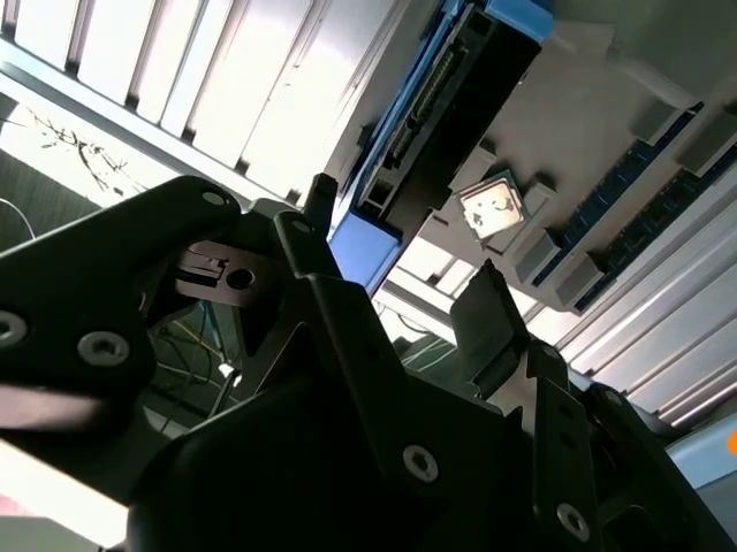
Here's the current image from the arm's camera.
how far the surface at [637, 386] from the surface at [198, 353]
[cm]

I get 143.6 cm.

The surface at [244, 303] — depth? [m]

0.105 m.

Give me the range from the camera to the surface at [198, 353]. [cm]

Looks like 155.6 cm.

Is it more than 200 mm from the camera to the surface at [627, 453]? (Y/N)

N

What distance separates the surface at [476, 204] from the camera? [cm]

It's 28.9 cm away.

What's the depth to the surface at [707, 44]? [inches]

Roughly 4.9 in from the viewpoint.

